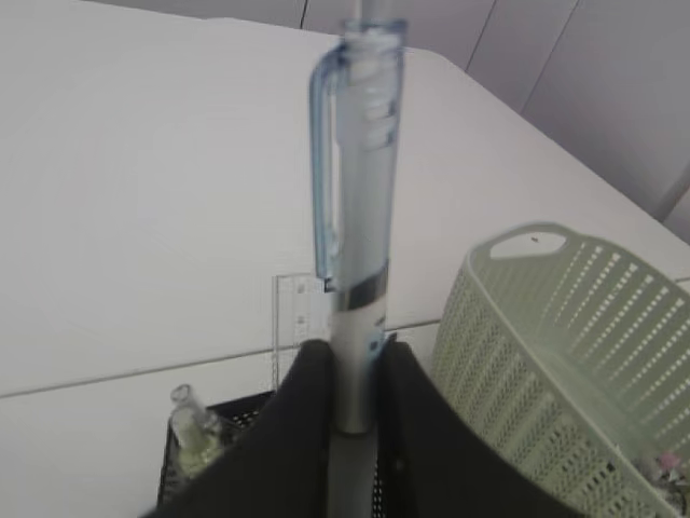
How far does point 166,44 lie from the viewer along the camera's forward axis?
63.8 centimetres

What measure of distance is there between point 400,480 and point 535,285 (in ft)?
0.970

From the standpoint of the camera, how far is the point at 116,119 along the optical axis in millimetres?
472

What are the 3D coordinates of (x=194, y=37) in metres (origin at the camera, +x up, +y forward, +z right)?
(0.262, 0.684, -0.194)

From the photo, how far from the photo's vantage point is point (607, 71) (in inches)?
31.50

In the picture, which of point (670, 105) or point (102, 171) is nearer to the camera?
point (102, 171)

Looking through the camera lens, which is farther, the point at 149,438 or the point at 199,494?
the point at 149,438

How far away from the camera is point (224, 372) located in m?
0.293

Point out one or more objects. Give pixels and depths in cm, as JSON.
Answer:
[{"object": "pen", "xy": [362, 216], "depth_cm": 9.3}]

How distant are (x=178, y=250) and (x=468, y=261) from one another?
0.195 m

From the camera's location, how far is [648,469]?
299mm

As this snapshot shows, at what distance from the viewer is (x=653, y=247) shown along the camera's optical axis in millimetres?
580

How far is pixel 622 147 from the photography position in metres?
0.758

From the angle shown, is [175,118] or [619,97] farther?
[619,97]

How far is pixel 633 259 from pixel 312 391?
31.8cm

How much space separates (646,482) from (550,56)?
86.0 centimetres

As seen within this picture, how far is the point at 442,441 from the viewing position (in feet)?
0.259

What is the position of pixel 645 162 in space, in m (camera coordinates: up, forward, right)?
(0.106, 0.720, 0.402)
